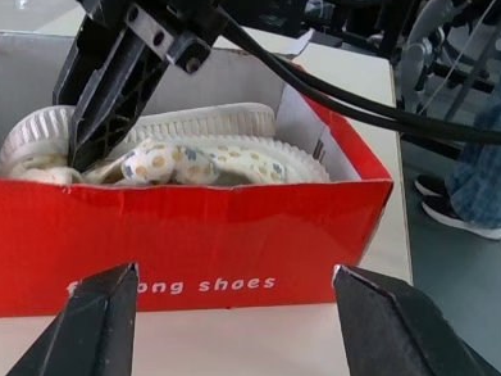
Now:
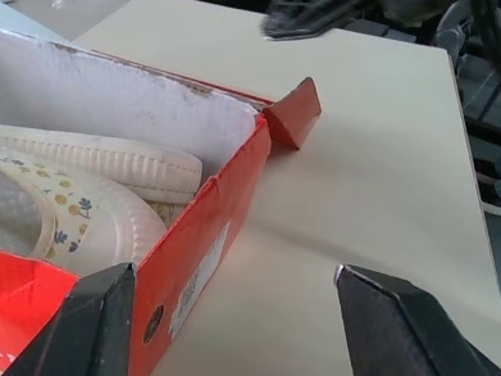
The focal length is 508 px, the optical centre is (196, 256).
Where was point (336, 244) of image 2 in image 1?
hidden
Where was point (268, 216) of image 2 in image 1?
hidden
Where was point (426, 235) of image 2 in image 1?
hidden
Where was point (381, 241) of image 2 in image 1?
hidden
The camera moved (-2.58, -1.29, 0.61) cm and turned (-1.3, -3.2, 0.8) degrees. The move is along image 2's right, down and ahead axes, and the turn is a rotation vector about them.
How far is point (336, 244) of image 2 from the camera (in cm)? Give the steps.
Same point in image 1: hidden, so can't triangulate
Depth by eye ≈ 31.6 cm
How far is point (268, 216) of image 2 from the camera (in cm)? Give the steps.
Same point in image 1: hidden, so can't triangulate
Depth by eye ≈ 33.0 cm
